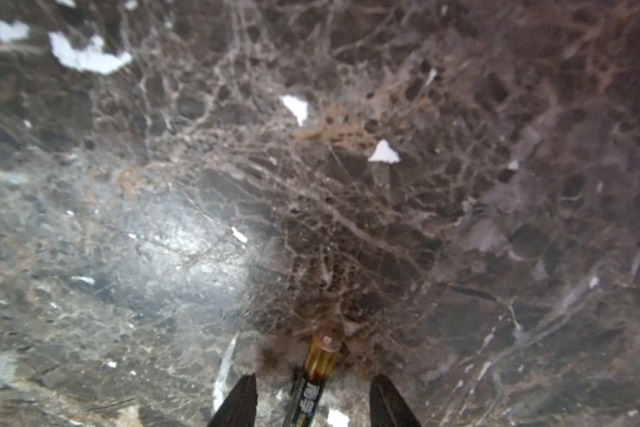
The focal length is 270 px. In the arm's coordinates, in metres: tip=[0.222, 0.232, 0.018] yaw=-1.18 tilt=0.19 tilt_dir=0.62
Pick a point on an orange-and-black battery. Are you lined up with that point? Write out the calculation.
Orange-and-black battery: at (326, 345)
Spot straight below the gripper: (309, 381)
Error right in the image ≈ 0.006 m
Error up in the image ≈ 0.013 m
Image right, in the arm's axes = (cos(yaw), sin(yaw)) = (cos(-1.18), sin(-1.18)) = (0.381, -0.925)
Image up, in the arm's axes = (-sin(yaw), cos(yaw)) = (0.925, 0.381)
Move = error right · image right + error up · image up = 0.006 · (0.381, -0.925) + 0.013 · (0.925, 0.381) = (0.014, -0.001) m
Target = tip + move = (0.222, 0.232) + (0.014, -0.001) = (0.236, 0.231) m
Distance to move = √(0.014² + (-0.001)²) = 0.014 m
Lined up (within 0.02 m)? 0.014 < 0.02, so yes
